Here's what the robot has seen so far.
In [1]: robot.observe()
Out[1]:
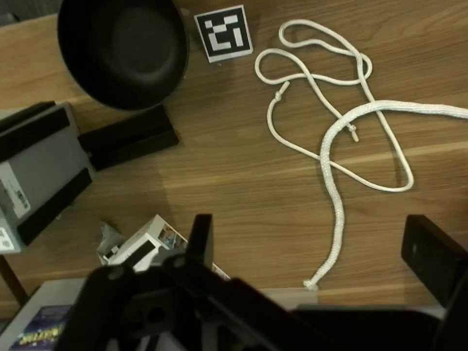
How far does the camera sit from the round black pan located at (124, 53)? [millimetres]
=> 534
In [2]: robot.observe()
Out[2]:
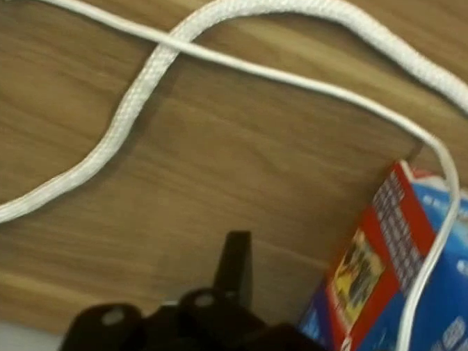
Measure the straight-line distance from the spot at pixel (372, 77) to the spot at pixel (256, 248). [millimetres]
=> 172
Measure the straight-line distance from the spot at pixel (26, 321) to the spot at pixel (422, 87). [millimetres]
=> 396
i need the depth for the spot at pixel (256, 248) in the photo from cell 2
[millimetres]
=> 432
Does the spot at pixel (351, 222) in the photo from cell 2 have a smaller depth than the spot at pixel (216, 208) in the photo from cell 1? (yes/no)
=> Yes
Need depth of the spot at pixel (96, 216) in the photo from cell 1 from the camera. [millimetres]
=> 683
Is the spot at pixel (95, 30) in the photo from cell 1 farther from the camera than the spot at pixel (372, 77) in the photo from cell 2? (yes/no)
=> Yes
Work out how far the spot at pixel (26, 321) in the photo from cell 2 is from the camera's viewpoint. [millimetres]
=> 483
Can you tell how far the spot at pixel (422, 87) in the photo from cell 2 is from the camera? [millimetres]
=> 354
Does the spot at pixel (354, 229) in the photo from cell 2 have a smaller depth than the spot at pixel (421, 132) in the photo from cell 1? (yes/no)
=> Yes
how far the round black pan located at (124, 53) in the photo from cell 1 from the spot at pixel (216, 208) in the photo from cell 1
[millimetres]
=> 293
